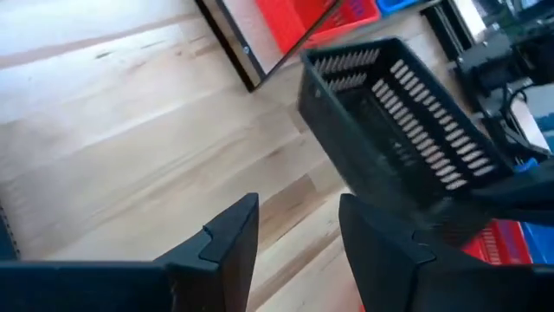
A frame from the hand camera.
Say someone nudges the black basket at 412,155 straight away from the middle of the picture. Would it slide left or right?
A. right
B. left
Answer: A
Which way should the black basket at 412,155 be pushed to move it toward the middle of the photo, right or left?
A. right
B. left
Answer: B
